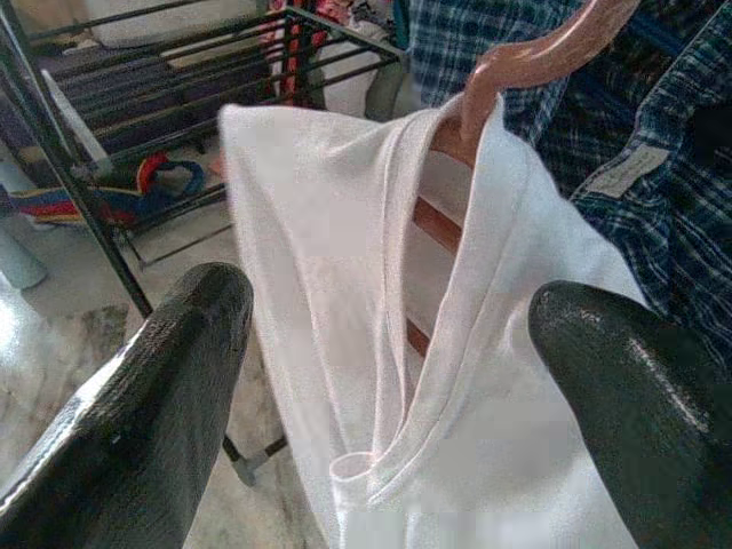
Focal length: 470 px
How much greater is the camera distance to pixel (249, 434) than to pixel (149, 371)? 29.9 inches.
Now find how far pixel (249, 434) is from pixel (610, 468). 32.6 inches.
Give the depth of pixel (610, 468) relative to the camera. 3.0 inches.
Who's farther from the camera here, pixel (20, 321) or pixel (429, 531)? Pixel (20, 321).
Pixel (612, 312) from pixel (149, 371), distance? 2.9 inches.
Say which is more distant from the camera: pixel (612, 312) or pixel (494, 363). Pixel (494, 363).
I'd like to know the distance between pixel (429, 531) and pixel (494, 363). 2.6 inches.
